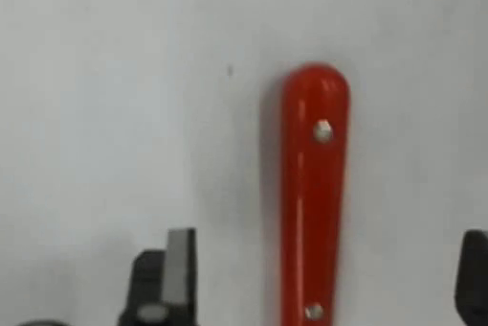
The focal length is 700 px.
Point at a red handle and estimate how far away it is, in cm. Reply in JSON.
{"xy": [315, 86], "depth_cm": 17.6}
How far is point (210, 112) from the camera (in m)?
0.18
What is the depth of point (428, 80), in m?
0.19
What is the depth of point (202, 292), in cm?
19.5
